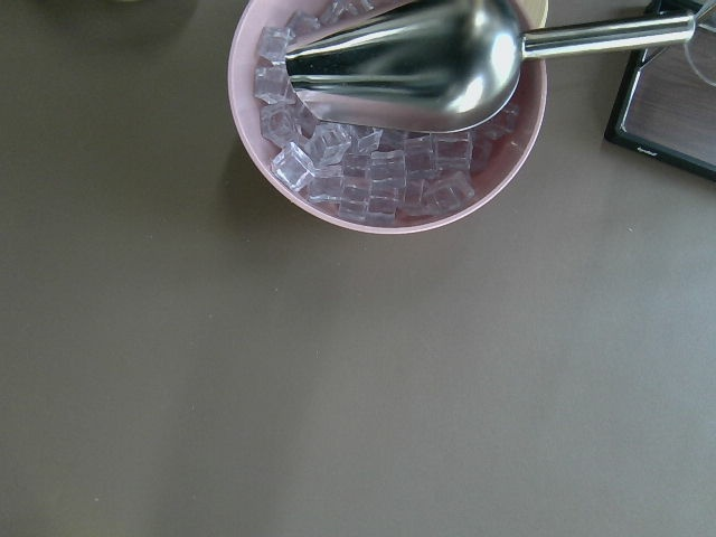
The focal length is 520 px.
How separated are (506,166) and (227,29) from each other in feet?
0.837

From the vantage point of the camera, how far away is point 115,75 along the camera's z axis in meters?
0.414

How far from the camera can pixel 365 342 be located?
0.397m

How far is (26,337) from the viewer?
0.390 m

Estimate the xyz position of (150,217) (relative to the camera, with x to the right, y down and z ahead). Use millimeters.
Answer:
(-162, -38, 402)

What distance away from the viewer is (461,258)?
1.334 ft

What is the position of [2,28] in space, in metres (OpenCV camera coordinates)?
(-0.288, -0.193, 0.415)

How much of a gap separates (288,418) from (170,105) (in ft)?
0.862

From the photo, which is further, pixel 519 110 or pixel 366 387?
pixel 366 387

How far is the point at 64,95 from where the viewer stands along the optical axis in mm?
410

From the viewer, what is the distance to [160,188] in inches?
15.95

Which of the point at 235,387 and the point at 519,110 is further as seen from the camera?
the point at 235,387

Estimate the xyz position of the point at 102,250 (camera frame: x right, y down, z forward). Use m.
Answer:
(-0.198, -0.013, 0.399)

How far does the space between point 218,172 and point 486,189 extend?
0.209 meters

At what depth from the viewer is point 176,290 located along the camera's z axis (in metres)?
0.397

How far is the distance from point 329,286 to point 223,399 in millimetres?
117

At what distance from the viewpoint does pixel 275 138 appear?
0.337 meters

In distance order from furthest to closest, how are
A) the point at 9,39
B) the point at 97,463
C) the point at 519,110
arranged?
the point at 9,39, the point at 97,463, the point at 519,110

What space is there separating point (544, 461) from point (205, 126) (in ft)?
1.212

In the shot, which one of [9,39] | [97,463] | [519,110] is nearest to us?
[519,110]

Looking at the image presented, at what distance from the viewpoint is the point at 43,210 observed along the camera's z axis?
15.76 inches

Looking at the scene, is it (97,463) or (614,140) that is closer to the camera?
(97,463)

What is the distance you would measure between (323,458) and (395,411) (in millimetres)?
64
